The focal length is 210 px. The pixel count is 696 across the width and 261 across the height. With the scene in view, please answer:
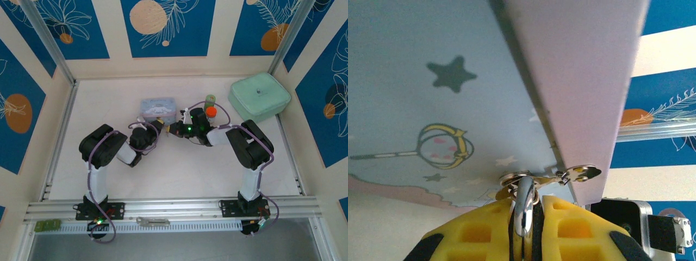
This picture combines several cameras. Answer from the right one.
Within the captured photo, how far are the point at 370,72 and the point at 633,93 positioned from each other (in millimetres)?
672

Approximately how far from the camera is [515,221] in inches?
2.52

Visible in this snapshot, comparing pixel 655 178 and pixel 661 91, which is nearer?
pixel 661 91

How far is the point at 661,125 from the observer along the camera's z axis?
72.4 centimetres

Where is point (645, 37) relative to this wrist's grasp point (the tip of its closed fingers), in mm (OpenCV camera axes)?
(259, -229, 356)

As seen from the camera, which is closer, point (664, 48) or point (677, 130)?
point (664, 48)

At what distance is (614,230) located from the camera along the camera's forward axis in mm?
64

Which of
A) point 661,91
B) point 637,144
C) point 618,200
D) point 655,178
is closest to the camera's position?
point 618,200

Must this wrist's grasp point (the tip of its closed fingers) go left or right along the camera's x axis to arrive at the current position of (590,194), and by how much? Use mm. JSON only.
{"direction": "right", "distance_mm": 36}

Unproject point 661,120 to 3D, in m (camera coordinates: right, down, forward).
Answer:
(0.464, -0.031, 0.708)

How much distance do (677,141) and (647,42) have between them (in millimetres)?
433

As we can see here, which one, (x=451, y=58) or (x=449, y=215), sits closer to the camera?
(x=451, y=58)

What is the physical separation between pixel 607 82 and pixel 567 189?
0.259 feet

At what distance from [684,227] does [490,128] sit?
178 mm

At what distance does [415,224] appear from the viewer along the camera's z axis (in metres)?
0.11

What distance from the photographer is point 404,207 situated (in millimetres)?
107

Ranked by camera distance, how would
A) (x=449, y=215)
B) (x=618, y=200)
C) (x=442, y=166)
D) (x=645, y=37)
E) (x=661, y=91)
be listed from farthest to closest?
1. (x=661, y=91)
2. (x=645, y=37)
3. (x=618, y=200)
4. (x=449, y=215)
5. (x=442, y=166)

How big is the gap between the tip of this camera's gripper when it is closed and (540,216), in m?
0.02

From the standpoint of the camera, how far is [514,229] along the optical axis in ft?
0.21

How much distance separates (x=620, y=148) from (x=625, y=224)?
2.174 ft

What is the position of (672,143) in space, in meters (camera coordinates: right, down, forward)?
(0.511, 0.050, 0.722)

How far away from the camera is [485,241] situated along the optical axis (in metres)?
0.07

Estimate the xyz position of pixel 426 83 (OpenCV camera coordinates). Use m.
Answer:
(-0.017, -0.008, 0.038)

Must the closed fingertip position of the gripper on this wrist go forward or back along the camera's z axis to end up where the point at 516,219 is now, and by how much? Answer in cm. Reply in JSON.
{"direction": "back", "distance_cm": 2.9}

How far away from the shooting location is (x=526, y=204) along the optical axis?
0.217 feet

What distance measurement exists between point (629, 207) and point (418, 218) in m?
0.15

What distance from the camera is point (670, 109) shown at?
0.66 meters
